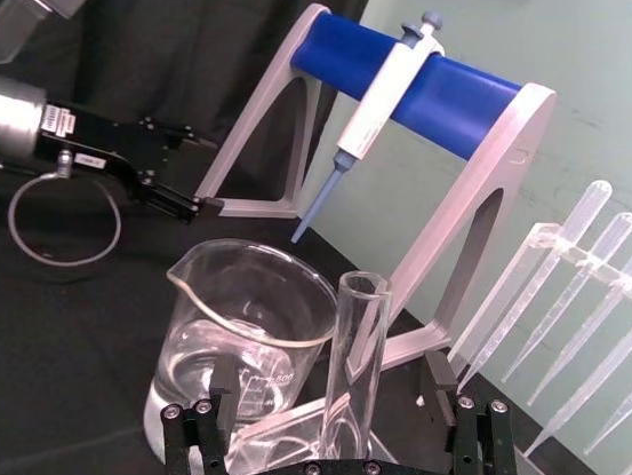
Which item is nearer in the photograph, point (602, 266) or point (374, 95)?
point (602, 266)

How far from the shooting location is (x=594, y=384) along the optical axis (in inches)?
12.77

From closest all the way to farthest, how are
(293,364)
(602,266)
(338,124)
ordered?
1. (293,364)
2. (602,266)
3. (338,124)

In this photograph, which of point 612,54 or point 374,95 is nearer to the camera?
point 374,95

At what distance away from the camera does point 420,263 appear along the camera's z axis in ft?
1.183

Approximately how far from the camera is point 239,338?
215mm

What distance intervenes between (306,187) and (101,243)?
642 mm

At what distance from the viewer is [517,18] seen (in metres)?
0.718

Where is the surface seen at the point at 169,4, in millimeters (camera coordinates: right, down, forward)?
(-241, -385, 719)

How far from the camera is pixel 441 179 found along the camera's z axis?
82.1 centimetres

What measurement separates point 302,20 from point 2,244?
14.88 inches

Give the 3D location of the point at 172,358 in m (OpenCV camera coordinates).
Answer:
(-0.079, 0.066, 0.243)

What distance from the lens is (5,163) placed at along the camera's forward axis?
34.3 centimetres

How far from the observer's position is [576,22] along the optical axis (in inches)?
26.09

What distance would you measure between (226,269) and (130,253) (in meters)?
0.193

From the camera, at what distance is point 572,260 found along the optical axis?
12.83 inches

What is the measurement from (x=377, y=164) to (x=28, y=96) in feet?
2.267

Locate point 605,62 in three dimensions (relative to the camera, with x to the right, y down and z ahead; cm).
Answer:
(40.8, -24.7, 64.2)

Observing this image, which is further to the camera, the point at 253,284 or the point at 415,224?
the point at 415,224

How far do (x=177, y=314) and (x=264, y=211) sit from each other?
395 millimetres

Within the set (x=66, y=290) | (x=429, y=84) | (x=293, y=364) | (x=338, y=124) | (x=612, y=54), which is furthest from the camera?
(x=338, y=124)

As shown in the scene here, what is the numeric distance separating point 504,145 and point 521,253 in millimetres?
81

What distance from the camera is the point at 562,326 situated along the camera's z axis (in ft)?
2.298
